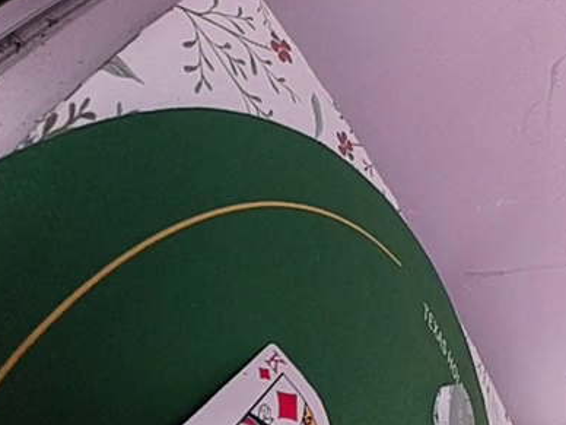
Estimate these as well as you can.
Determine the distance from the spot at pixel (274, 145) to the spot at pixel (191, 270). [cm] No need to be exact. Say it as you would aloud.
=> Eight centimetres.
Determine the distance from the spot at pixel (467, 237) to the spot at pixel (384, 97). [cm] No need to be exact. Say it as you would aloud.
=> Fourteen centimetres.
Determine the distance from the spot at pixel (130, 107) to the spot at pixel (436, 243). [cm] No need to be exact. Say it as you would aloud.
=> Thirty-three centimetres.
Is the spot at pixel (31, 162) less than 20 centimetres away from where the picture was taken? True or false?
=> True.
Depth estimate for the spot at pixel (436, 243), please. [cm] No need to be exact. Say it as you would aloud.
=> Forty-one centimetres.
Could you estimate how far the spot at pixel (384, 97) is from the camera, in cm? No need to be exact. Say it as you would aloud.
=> Thirty-four centimetres.
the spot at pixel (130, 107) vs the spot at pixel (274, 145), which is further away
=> The spot at pixel (274, 145).
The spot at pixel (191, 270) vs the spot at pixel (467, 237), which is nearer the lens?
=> The spot at pixel (191, 270).
